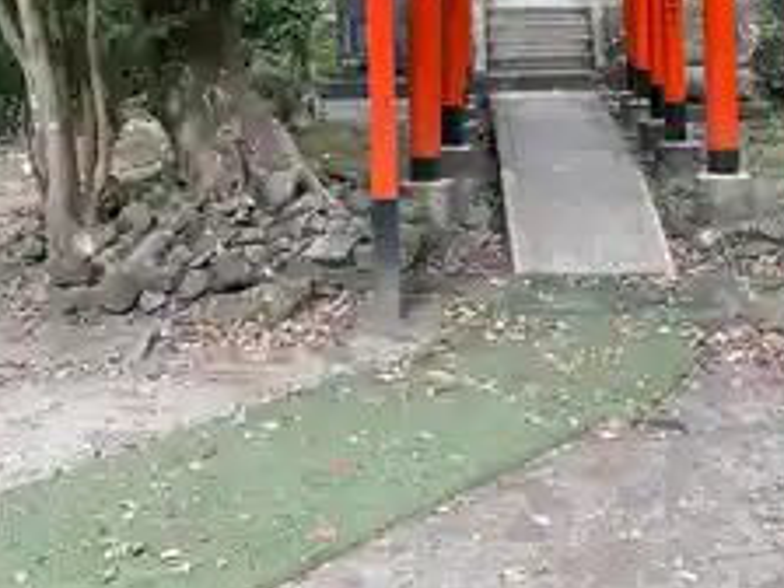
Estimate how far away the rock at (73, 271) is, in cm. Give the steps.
Opposite edges: (46, 271), (95, 271)
Real span ≈ 24.3 cm
Apparent span = 95 − 46 = 49 px
Focal length ≈ 1330 px
Distance = focal length × real span / apparent span = 1330 × 24.3 / 49 = 659.6 cm
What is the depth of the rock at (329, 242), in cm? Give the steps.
Opposite edges: (303, 256), (362, 221)
Real span ≈ 34.7 cm
Apparent span = √((362 − 303)² + (256 − 221)²) = 69 px
Distance = focal length × real span / apparent span = 1330 × 34.7 / 69 = 668.9 cm
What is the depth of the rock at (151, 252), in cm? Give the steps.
Opposite edges: (172, 226), (128, 273)
Real span ≈ 32.8 cm
Apparent span = √((172 − 128)² + (273 − 226)²) = 64 px
Distance = focal length × real span / apparent span = 1330 × 32.8 / 64 = 681.6 cm
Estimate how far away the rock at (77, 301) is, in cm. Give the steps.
Opposite edges: (56, 301), (100, 301)
Real span ≈ 21.4 cm
Apparent span = 100 − 56 = 44 px
Distance = focal length × real span / apparent span = 1330 × 21.4 / 44 = 646.9 cm
